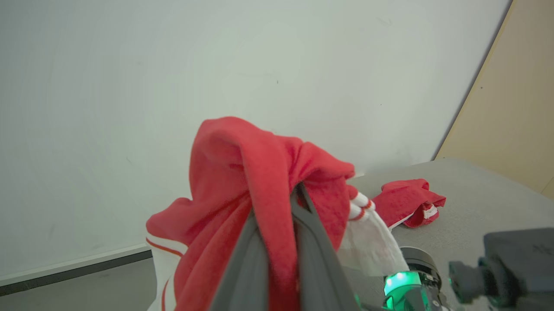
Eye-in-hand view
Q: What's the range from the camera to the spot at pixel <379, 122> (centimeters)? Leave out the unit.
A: 102.1
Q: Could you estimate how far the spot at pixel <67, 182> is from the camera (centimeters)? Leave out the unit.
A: 49.4
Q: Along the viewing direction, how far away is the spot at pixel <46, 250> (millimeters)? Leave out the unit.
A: 533
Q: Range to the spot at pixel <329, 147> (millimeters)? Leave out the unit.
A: 903
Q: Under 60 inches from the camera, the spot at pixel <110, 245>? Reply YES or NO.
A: YES
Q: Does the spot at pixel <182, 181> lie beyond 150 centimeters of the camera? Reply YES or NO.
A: NO
